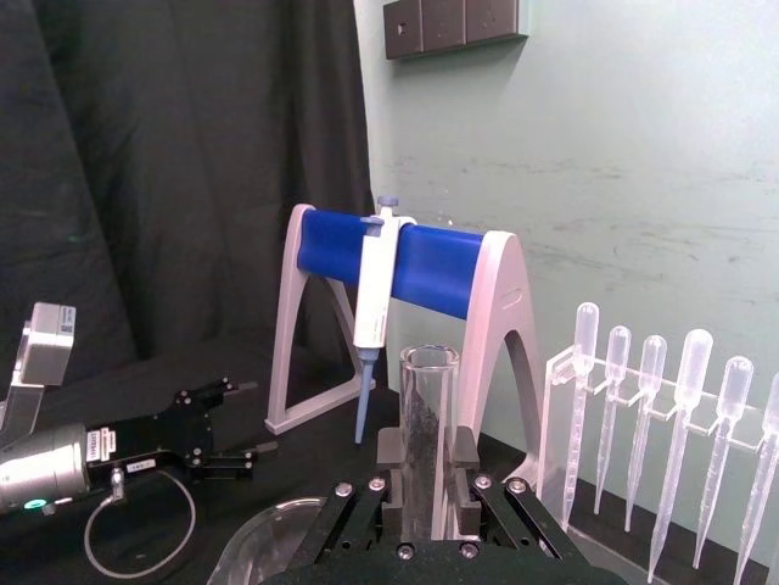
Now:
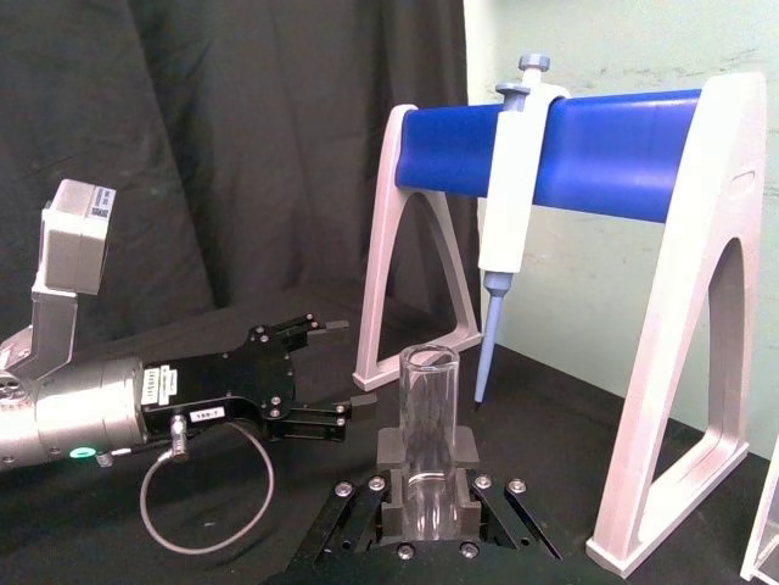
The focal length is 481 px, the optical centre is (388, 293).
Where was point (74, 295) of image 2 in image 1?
[42, 386]
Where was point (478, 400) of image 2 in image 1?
[358, 443]
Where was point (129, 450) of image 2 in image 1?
[70, 499]
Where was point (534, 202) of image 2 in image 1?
[392, 296]
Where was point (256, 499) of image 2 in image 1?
[179, 531]
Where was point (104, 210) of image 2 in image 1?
[69, 326]
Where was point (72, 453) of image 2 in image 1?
[26, 505]
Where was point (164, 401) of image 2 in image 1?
[106, 457]
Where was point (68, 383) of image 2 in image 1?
[25, 449]
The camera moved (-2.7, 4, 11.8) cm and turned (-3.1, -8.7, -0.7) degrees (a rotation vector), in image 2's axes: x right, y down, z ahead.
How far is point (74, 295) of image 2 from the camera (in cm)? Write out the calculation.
Match in image 1: (42, 386)
Lens distortion: small
Without the rotation = (42, 386) rotated by (3.1, 8.7, 0.7) degrees = (144, 349)
Disparity in x = 144 - 74 = 70 px
Pixels from centre = 144 - 388 = -244 px
Depth = (focal length × move right - pixels from centre × move ahead) / disparity = (481 × (-2.7) - (-244) × 11.8) / 70 = (-1298.7 - (-2879.2)) / 70 = 1580.5 / 70 = 22.6 cm
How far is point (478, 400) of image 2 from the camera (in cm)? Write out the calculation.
Match in image 1: (358, 443)
Lens distortion: small
Without the rotation = (358, 443) rotated by (3.1, 8.7, 0.7) degrees = (429, 415)
Disparity in x = 429 - 478 = -49 px
Pixels from centre = 429 - 388 = 41 px
Depth = (focal length × move right - pixels from centre × move ahead) / disparity = (481 × (-2.7) - 41 × 11.8) / (-49) = (-1298.7 - 483.8) / (-49) = -1782.5 / (-49) = 36.4 cm
